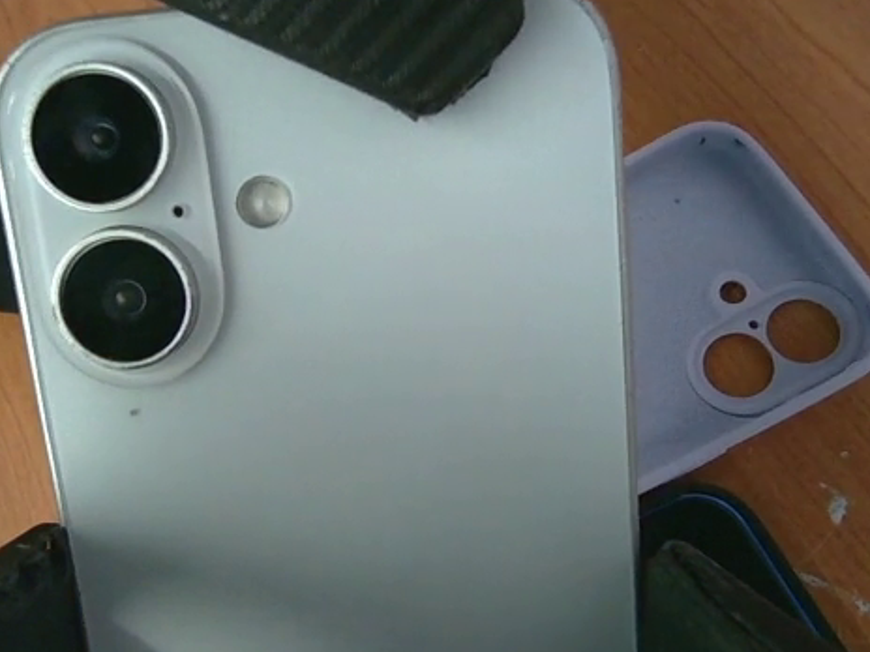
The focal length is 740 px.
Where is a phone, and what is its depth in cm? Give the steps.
Location: (325, 330)
Edge pixels: (38, 394), (626, 368)
Size in the image = √((626 - 38)² + (394 - 368)²) = 589 px
True size ≈ 6.7 cm
Depth = focal length · true size / size in the image = 740 · 6.7 / 589 = 8.4 cm
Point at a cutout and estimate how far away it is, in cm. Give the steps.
Location: (805, 330)
Edge pixels: (804, 300), (804, 362)
Size in the image = 362 - 300 = 62 px
True size ≈ 1.6 cm
Depth = focal length · true size / size in the image = 740 · 1.6 / 62 = 19.1 cm
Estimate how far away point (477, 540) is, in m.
0.086
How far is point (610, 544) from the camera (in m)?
0.086
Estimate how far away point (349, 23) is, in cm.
7.1
